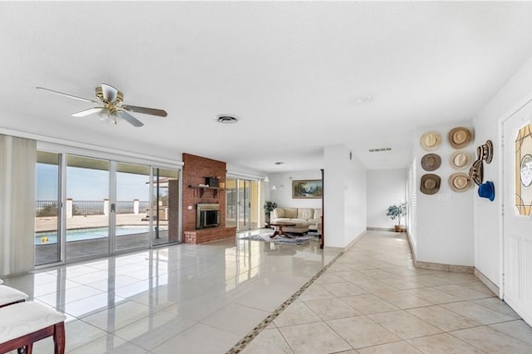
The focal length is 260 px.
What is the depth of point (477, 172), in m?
3.686
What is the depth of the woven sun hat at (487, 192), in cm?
326.6
